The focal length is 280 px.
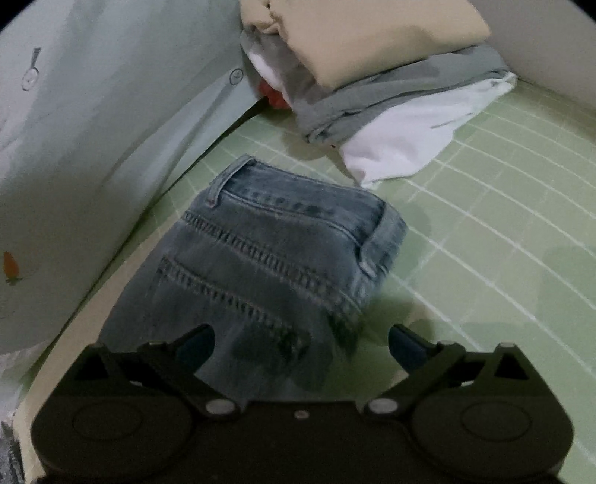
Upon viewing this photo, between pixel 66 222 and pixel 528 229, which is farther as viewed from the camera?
pixel 66 222

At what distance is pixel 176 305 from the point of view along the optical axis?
0.610 feet

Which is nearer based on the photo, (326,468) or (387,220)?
(326,468)

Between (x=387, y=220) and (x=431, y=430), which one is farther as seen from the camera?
(x=387, y=220)

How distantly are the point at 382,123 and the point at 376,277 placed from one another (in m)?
0.139

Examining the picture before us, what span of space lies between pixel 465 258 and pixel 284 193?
13.2cm

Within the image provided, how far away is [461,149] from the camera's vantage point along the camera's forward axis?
21.2 cm

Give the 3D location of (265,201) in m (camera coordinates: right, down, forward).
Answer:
(-0.026, -0.041, 0.189)

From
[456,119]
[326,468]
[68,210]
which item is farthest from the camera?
[68,210]

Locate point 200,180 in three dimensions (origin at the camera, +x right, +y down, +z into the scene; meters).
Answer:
(-0.153, -0.118, 0.382)

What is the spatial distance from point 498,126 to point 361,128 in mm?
154

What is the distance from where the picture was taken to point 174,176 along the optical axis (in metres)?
0.391

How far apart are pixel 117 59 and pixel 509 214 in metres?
0.425

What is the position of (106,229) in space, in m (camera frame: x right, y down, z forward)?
(-0.298, -0.046, 0.344)

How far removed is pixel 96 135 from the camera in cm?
25.4

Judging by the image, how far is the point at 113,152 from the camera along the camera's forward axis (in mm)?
288

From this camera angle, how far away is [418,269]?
17.6 cm

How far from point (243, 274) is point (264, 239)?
2.6 centimetres

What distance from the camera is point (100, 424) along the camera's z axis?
40mm

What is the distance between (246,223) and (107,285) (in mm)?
322

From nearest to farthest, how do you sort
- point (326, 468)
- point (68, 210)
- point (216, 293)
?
point (326, 468) → point (216, 293) → point (68, 210)

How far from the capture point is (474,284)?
153mm

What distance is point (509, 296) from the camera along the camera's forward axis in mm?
138
